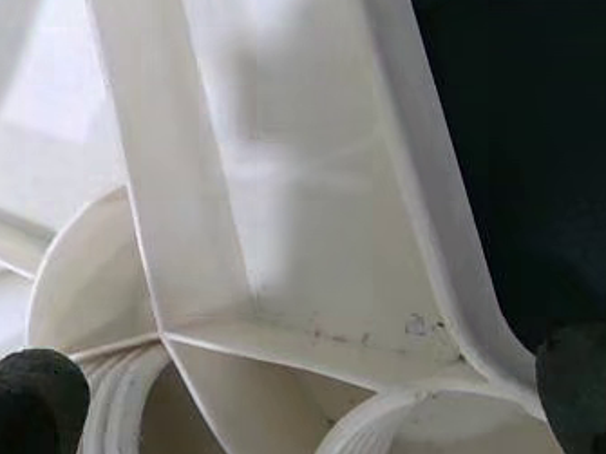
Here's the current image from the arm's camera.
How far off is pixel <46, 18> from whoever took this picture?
Approx. 204 millimetres
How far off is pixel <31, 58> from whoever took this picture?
Approx. 207 millimetres
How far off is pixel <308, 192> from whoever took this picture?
Approx. 151 millimetres
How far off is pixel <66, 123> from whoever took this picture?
Approx. 200 millimetres
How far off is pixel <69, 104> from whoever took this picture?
Approx. 200 millimetres
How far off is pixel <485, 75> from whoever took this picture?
Approx. 151 millimetres
